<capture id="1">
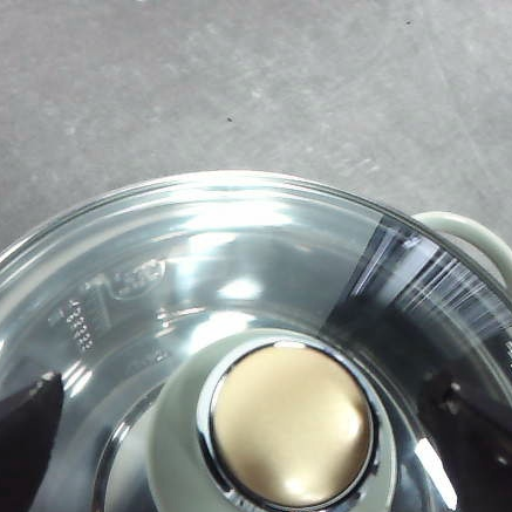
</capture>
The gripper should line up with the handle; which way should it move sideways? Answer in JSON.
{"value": "right"}
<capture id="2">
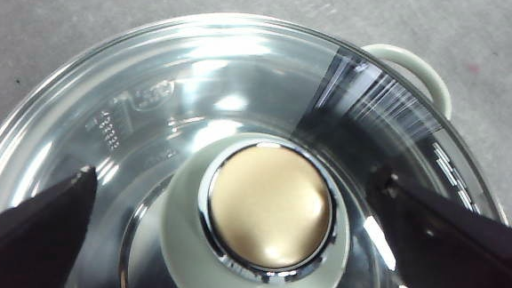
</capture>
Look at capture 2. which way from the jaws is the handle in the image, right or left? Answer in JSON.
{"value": "right"}
